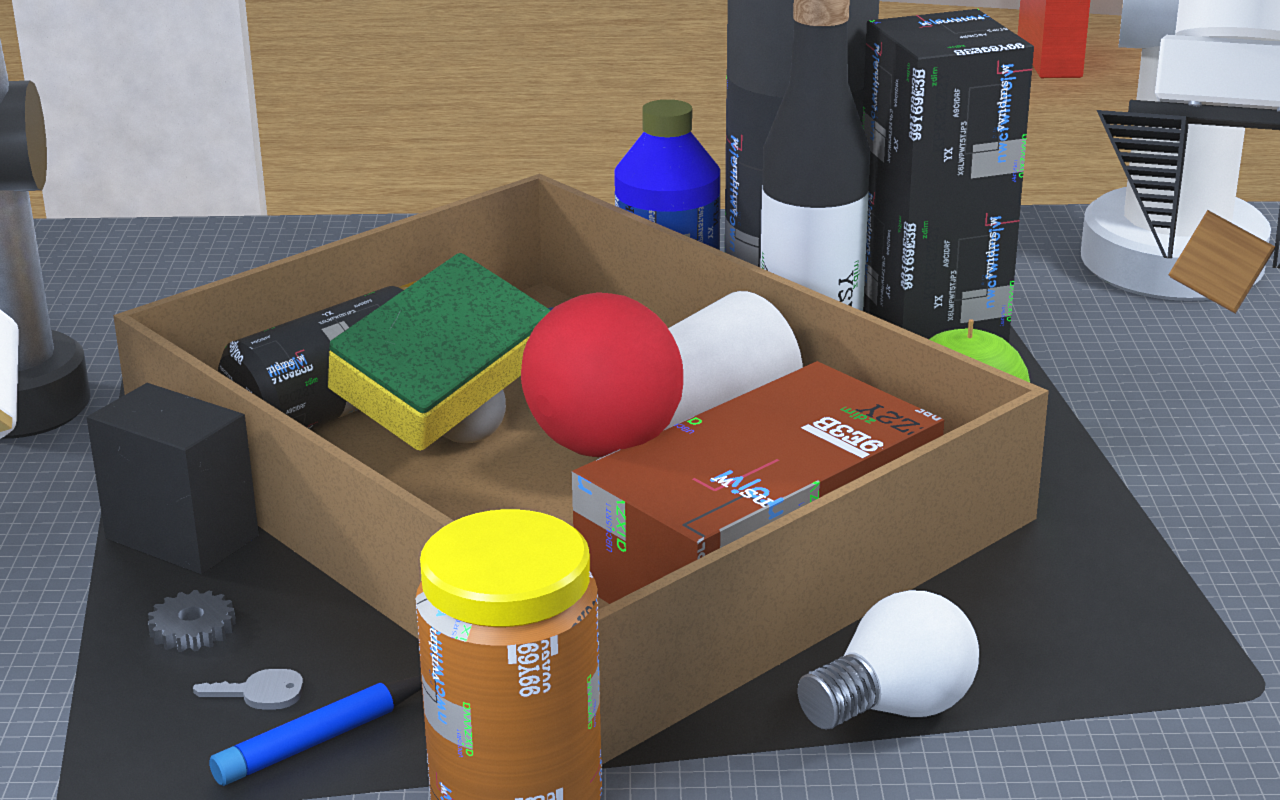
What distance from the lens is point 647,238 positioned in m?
1.21

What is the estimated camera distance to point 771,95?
3.835 ft

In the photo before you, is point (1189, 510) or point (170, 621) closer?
point (170, 621)

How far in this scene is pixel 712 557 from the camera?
34.85 inches

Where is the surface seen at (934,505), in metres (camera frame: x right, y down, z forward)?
(0.142, 0.051, 0.985)

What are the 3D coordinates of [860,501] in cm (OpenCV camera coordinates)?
(10.2, 4.7, 94.1)

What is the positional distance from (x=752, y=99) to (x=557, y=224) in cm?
16.5

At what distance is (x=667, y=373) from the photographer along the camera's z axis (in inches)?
38.45

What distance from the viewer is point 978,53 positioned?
1103mm

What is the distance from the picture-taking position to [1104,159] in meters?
3.61

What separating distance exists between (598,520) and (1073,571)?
24.1 centimetres

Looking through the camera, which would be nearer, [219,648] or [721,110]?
[219,648]

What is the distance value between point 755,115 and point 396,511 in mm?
370

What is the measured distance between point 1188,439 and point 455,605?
514mm

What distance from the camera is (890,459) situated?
990 millimetres

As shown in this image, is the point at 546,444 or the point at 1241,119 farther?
the point at 546,444

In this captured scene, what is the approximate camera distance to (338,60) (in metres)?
4.13
